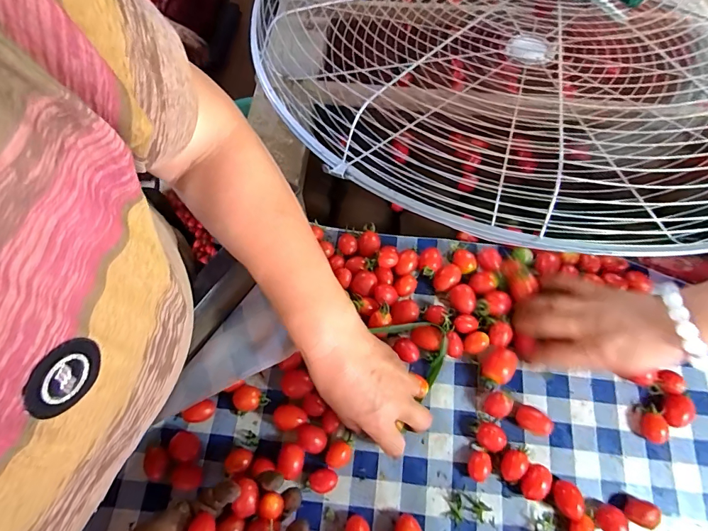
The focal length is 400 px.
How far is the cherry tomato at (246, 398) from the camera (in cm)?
41.3
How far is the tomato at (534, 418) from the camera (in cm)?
40.9
